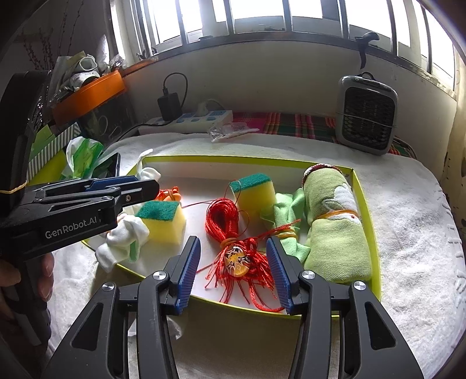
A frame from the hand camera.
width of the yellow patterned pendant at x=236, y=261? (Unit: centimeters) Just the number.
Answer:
1.9
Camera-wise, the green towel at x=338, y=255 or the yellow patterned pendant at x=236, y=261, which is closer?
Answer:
green towel
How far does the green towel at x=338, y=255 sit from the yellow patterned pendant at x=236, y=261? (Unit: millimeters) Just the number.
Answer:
75
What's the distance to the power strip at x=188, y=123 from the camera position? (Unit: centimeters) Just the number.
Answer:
36.9
